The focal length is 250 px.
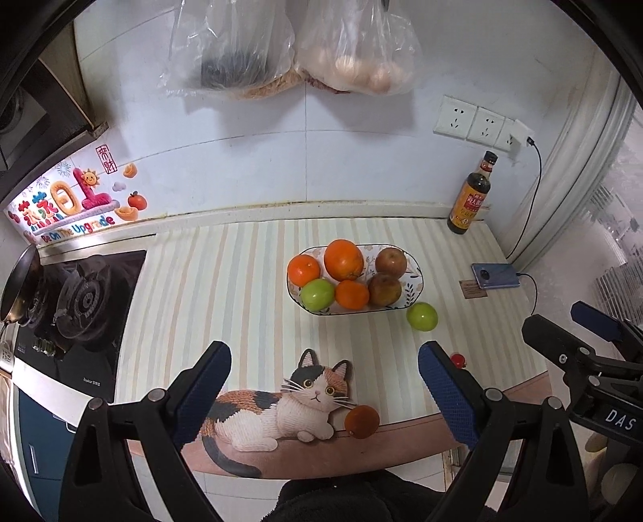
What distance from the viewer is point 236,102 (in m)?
0.343

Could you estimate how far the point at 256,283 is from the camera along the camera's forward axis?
0.496m

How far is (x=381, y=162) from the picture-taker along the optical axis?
1.608 ft

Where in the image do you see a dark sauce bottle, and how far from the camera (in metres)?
(470,197), 0.502 metres

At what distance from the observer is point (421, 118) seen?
1.294 ft

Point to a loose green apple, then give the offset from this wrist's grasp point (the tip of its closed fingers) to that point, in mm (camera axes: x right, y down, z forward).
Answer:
(422, 316), offset (180, 44, 289)

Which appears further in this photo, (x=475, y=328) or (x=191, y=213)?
(x=191, y=213)

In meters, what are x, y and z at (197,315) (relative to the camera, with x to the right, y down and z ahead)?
(-0.254, 0.086, 0.449)

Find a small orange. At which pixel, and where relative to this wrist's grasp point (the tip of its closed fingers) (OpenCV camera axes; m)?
(362, 421), offset (0.058, 0.185, 0.188)

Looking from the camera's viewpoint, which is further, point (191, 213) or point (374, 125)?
point (191, 213)

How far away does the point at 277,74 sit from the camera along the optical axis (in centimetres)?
26.9

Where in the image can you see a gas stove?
[80, 305]

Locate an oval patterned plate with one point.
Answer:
[414, 281]

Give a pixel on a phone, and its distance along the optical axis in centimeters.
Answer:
(495, 275), 52.3 centimeters

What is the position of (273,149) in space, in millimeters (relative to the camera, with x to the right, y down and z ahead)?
(-99, -248, 444)

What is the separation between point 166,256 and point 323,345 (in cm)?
43.7

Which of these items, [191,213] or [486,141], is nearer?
[486,141]

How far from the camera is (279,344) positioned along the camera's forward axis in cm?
42.8

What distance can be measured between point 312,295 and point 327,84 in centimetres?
34.1

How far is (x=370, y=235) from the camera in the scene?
1.906 feet

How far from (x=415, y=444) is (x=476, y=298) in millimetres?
346

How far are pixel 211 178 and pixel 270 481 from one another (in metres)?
0.613

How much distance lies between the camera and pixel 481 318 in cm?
46.5
